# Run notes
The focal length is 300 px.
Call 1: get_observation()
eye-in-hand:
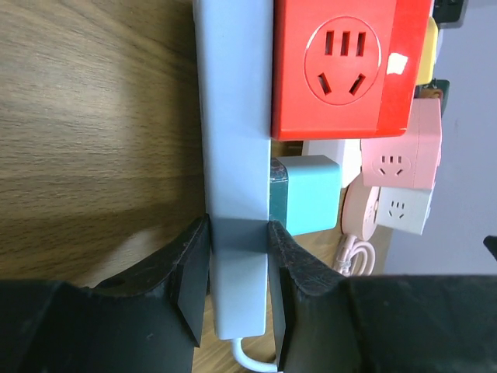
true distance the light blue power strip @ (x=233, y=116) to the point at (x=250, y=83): 1.4 centimeters
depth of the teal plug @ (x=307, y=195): 15.8 centimeters
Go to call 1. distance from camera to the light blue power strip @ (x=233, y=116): 11.7 centimeters
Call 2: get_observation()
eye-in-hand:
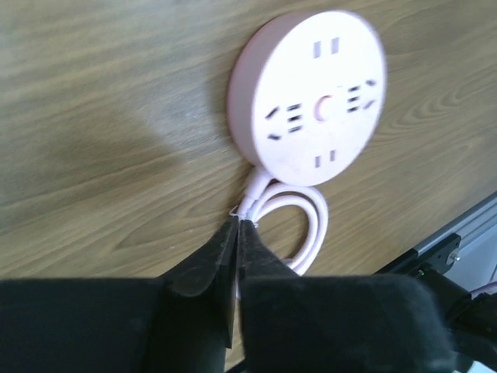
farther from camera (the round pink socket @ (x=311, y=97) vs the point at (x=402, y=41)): the point at (x=402, y=41)
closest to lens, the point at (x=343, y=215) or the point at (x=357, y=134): the point at (x=357, y=134)
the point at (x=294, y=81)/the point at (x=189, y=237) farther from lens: the point at (x=189, y=237)
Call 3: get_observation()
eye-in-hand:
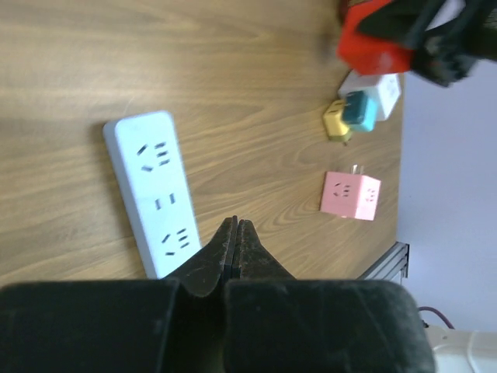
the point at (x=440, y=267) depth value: 69.1 centimeters
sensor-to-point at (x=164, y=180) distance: 22.6 centimeters
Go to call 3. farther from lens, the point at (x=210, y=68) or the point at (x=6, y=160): the point at (x=210, y=68)
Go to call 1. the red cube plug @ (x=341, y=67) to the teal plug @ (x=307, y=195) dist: 6.8 centimeters
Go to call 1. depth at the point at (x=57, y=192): 10.9 centimeters
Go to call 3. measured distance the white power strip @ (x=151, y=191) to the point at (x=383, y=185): 51.4 centimeters
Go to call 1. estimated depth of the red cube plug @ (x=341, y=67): 10.9 centimeters
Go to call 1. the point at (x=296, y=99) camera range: 11.1 centimeters
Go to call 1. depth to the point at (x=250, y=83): 11.3 centimeters
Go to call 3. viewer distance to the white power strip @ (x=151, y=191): 21.9 centimeters
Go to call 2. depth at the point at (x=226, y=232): 12.0 centimeters
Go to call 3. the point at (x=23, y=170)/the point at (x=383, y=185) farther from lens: the point at (x=383, y=185)
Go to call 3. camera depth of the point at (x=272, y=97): 33.8 centimeters
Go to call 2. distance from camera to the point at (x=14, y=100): 12.6 centimeters
